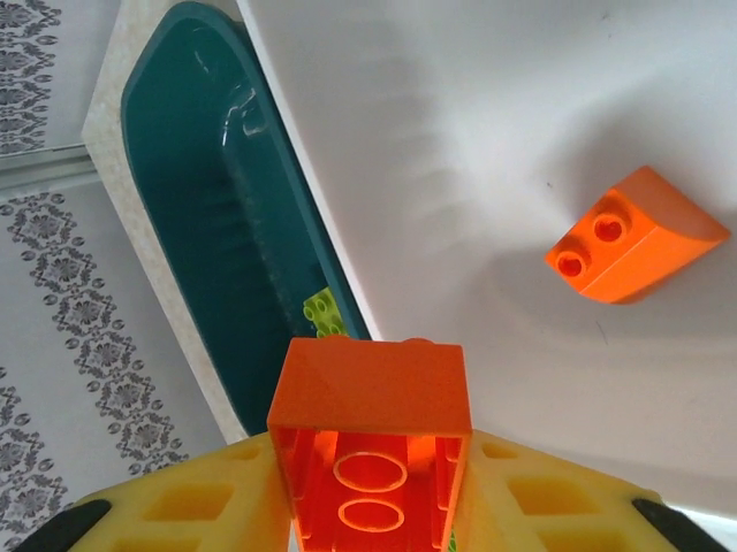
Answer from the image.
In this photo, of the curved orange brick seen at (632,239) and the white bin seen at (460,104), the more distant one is the white bin.
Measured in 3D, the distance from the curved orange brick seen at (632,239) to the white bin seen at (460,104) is 8.6 centimeters.
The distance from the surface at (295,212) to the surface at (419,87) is 12.5 centimeters.
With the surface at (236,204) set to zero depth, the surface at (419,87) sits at -12.7 centimeters.
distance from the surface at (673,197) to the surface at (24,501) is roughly 66.8 centimeters
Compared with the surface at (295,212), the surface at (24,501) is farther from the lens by 22.8 centimeters.
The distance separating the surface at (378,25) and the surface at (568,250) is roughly 11.2 centimeters.
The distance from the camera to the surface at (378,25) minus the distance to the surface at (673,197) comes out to 4.2 centimeters.
